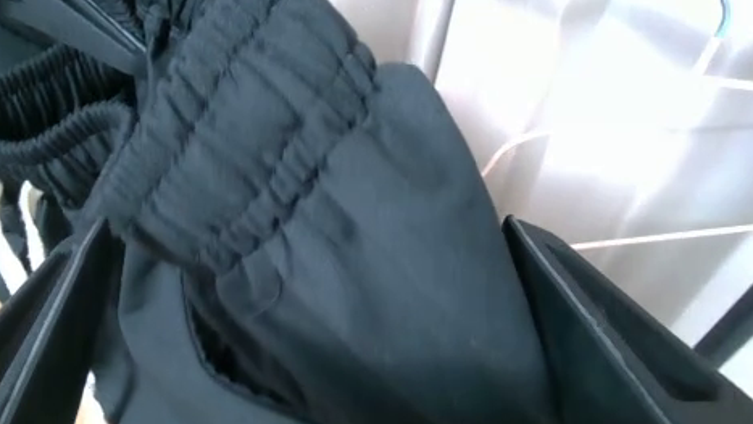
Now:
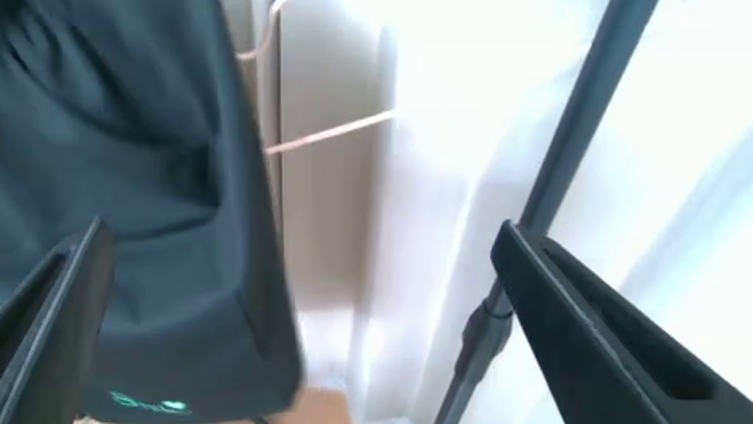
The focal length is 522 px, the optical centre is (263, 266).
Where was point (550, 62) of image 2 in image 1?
[698, 189]
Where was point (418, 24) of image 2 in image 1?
[568, 133]
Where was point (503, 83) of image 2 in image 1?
[642, 197]
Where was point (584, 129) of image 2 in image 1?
out of view
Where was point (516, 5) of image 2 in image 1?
[672, 132]
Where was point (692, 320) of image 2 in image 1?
out of view
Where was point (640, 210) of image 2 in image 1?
out of view
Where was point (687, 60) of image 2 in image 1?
out of view
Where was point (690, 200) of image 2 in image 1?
out of view
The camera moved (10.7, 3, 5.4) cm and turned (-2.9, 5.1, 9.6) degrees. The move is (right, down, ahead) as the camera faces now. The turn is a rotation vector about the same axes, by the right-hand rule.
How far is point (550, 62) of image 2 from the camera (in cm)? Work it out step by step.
Match in image 1: (698, 189)
Lens distortion: too large to triangulate
Depth ≈ 58.5 cm
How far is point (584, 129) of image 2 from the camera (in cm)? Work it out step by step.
Match in image 1: out of view, so can't triangulate
Depth ≈ 31.8 cm
